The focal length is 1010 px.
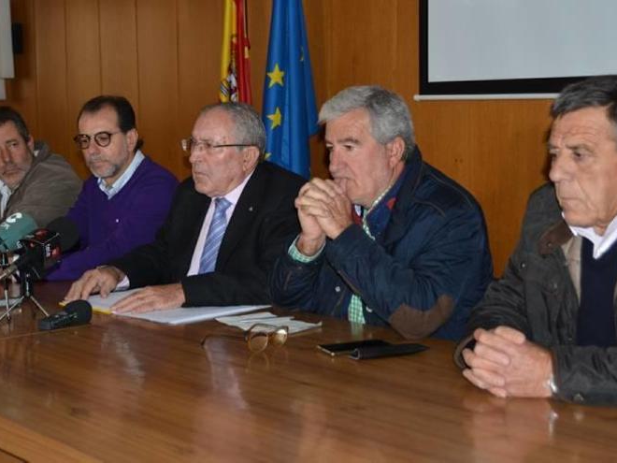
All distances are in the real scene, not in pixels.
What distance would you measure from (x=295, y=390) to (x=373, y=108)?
1076 millimetres

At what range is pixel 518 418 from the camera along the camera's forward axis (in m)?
1.85

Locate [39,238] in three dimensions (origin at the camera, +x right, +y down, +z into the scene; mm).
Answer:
(-767, 21, 2867)

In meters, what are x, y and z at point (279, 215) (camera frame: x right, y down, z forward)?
(-0.10, -0.05, 3.31)

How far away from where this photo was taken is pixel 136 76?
19.0ft

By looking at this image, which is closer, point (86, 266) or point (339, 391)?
point (339, 391)

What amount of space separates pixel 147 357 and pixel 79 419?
474 mm

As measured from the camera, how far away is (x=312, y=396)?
2007 millimetres

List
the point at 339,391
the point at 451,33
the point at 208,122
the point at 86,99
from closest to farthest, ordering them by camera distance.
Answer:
the point at 339,391, the point at 208,122, the point at 451,33, the point at 86,99

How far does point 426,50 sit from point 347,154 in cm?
147

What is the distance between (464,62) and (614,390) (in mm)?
2335

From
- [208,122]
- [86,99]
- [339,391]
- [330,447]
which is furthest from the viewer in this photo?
[86,99]

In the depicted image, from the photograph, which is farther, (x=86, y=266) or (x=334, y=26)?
(x=334, y=26)

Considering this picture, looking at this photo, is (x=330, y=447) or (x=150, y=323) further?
(x=150, y=323)

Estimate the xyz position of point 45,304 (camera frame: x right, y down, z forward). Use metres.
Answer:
(-0.81, 0.22, 3.10)

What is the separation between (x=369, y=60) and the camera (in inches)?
176

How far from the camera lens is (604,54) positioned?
359cm

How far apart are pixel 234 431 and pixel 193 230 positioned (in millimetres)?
1782

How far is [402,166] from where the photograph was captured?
2.92 meters

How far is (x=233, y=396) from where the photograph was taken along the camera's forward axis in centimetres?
202

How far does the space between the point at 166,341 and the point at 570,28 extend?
2001 millimetres

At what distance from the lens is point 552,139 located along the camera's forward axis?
2.21 m

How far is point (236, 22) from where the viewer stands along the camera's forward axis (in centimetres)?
464
